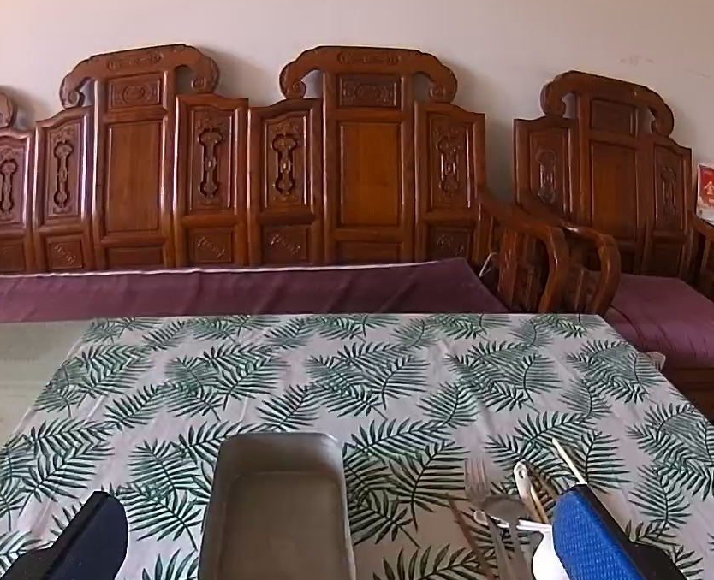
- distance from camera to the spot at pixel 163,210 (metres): 1.5
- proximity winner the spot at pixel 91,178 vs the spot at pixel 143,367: spot at pixel 143,367
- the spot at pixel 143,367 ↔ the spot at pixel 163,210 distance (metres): 0.9
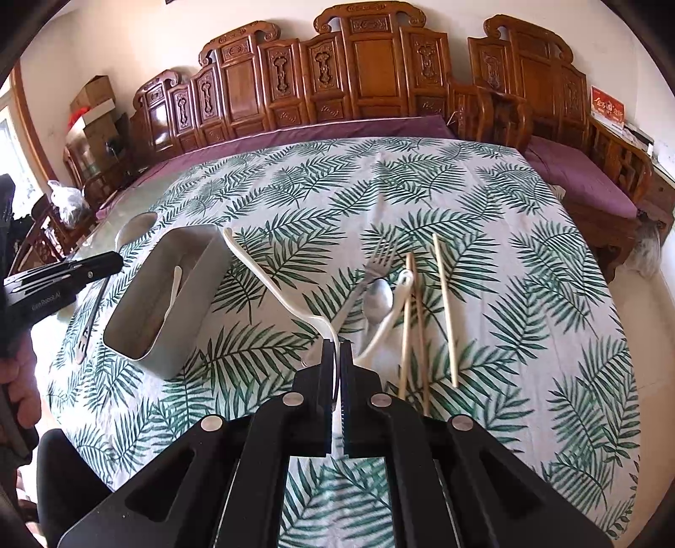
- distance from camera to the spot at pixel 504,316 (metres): 0.2
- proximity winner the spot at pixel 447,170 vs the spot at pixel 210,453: spot at pixel 210,453
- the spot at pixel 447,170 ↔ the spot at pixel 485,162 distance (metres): 0.1
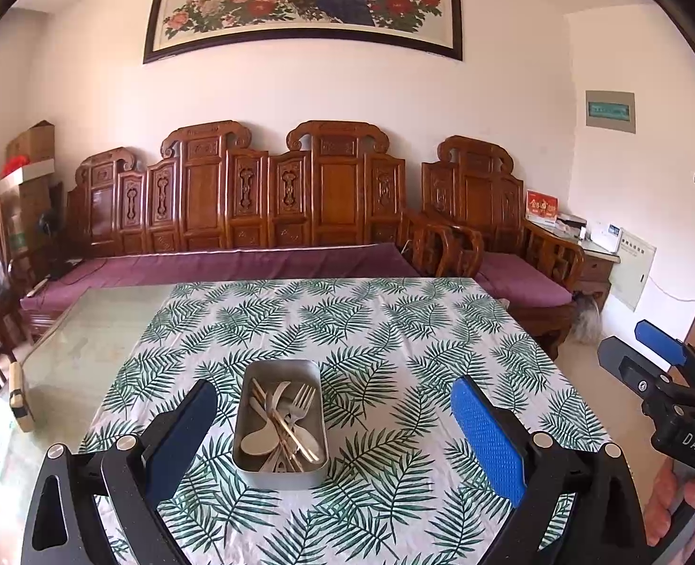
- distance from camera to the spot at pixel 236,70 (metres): 1.2
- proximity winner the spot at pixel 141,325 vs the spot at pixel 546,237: spot at pixel 141,325
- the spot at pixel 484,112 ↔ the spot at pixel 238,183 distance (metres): 1.5
